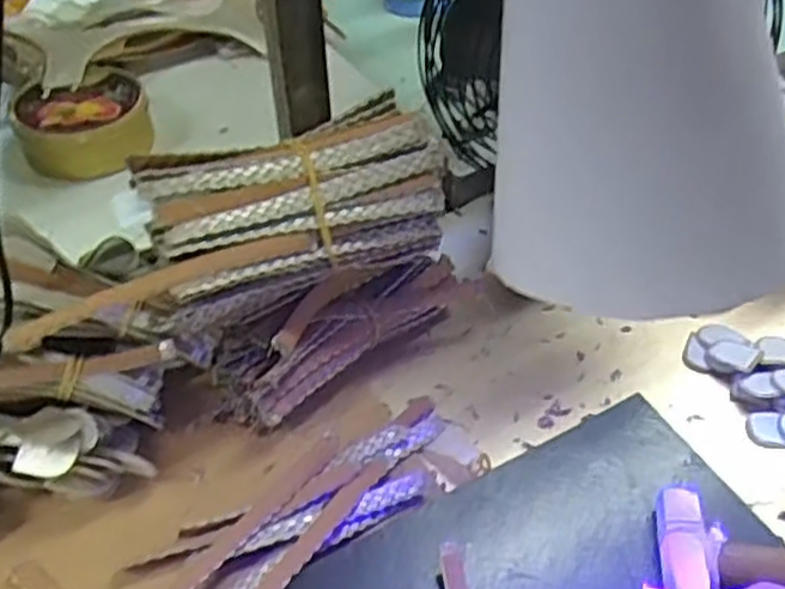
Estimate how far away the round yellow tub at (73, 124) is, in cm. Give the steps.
Endpoints: (19, 144), (150, 111)
True span ≈ 10.4 cm
Apparent span = √((150 - 19)² + (144 - 111)²) = 135 px
Focal length ≈ 820 px
Depth = focal length × true span / apparent span = 820 × 10.4 / 135 = 63.2 cm
